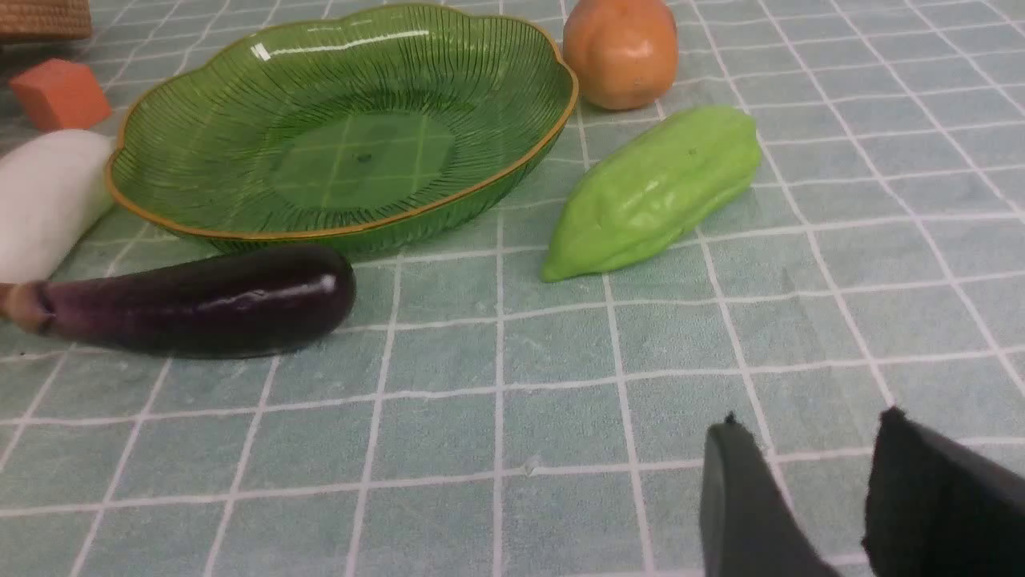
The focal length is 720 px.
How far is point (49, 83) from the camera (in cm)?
46.6
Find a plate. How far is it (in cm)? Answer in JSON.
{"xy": [344, 96], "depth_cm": 47.4}
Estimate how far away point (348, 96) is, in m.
0.474
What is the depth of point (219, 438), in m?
0.282
